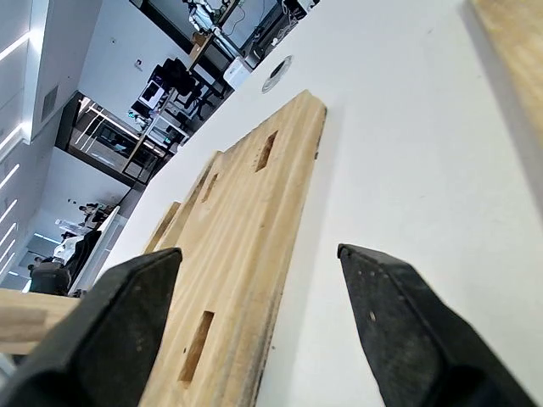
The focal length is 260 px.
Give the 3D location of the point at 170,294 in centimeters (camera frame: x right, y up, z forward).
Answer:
(-3.4, -2.4, 9.1)

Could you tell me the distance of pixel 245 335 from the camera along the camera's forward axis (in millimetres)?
135

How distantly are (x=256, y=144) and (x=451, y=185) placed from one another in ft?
0.565

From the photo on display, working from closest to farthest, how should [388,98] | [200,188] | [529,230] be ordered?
[529,230]
[388,98]
[200,188]

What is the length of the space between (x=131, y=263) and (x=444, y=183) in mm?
127

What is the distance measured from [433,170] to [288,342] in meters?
0.109

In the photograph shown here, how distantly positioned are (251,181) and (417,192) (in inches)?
4.85

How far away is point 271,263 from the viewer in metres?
0.156

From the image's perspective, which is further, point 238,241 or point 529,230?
point 238,241

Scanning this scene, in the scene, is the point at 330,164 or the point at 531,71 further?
the point at 330,164

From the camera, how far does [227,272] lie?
0.539 feet

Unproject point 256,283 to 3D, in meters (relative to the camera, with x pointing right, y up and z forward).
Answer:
(-0.006, -0.033, 0.147)

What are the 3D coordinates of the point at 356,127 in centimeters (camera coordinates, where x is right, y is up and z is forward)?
(6.3, 6.9, 17.9)

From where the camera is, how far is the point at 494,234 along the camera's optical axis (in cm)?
9.2

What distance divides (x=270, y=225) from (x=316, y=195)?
4.0cm

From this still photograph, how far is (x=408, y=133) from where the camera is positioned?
141 mm

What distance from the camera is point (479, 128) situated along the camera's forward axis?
0.113 m

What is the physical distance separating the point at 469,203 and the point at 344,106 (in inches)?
5.24

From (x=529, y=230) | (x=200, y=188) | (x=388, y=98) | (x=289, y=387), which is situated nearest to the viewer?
(x=529, y=230)

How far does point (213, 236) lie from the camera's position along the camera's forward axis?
0.214 m

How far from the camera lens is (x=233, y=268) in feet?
0.527

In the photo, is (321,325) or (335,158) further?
(335,158)

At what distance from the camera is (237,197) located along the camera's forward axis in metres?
0.216
